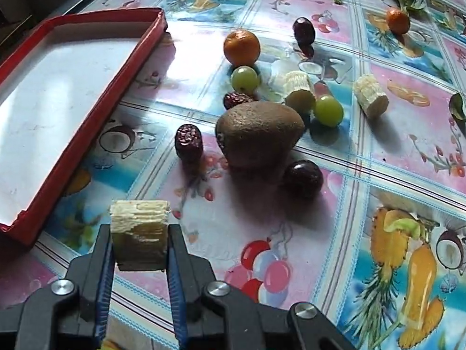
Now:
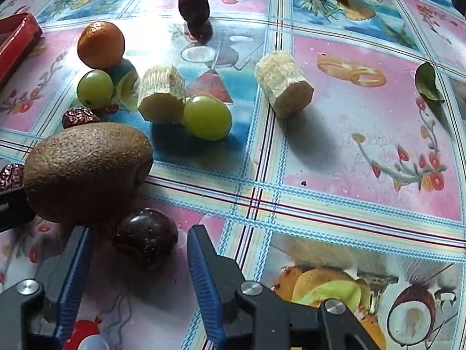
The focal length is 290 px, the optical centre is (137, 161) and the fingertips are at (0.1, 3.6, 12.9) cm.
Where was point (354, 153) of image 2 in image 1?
[411, 146]
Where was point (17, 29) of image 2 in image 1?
[155, 21]
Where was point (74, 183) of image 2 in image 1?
[270, 136]
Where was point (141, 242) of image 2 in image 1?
[308, 178]
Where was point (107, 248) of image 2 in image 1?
[270, 189]
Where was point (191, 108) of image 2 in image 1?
[320, 103]
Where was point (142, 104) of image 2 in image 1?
[289, 96]
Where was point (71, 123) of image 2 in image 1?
[237, 101]
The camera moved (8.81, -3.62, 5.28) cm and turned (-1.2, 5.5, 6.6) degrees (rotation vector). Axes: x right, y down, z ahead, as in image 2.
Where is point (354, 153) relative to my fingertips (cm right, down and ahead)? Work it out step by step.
Match in image 1: (411, 146)
Lens distortion: too large to triangulate
Depth ≈ 12.2 cm
Right of the camera ≈ 11.5 cm
Down from the camera ≈ -0.4 cm
Offset = (right, down, depth) − fingertips = (11.5, -0.4, 12.2) − (0.1, 3.6, 12.9) = (11.4, -4.0, -0.7) cm
Would the fingertips close on that exact spot? no
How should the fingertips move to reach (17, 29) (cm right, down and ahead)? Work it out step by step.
Match in image 1: (155, 21)
Lens distortion: too large to triangulate
Depth ≈ 23.7 cm
Right of the camera ≈ -11.4 cm
Down from the camera ≈ -12.5 cm
Offset = (right, down, depth) − fingertips = (-11.4, -12.5, 23.7) − (0.1, 3.6, 12.9) = (-11.5, -16.1, 10.8) cm
Would the fingertips close on that exact spot? no
